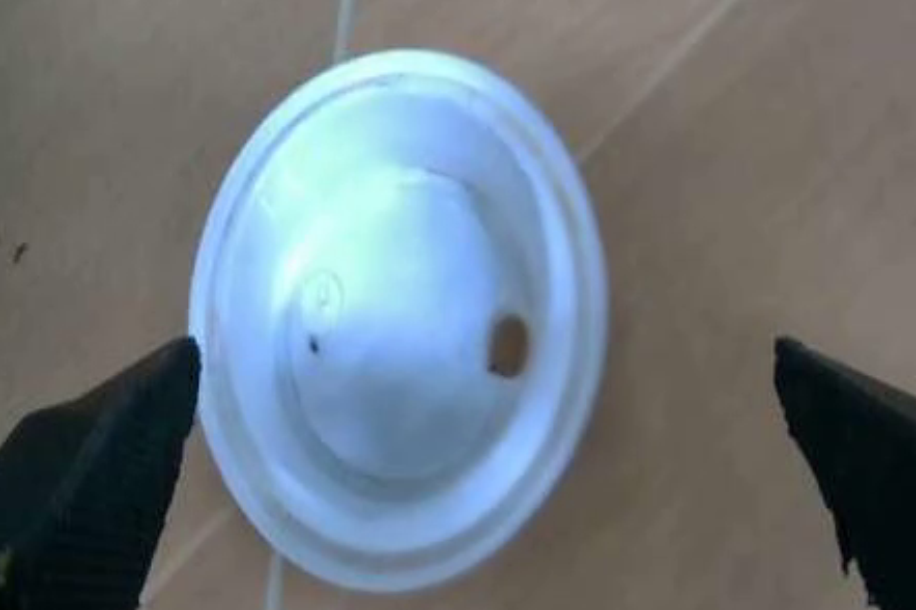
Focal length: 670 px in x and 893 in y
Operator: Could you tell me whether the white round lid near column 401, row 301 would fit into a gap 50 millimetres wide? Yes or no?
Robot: no
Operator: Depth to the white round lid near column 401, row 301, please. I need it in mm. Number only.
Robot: 155
